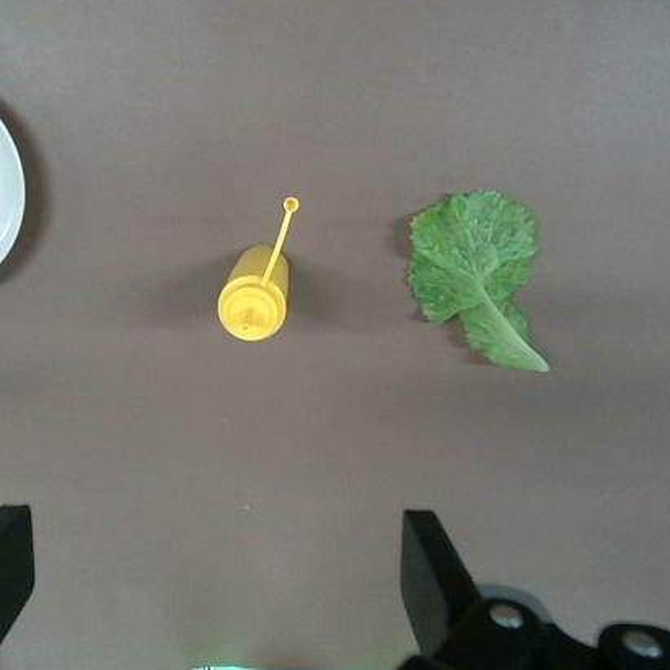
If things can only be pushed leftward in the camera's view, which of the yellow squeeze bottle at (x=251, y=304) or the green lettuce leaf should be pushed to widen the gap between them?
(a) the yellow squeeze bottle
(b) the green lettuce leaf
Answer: a
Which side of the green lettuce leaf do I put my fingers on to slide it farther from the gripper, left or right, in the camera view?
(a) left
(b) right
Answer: a
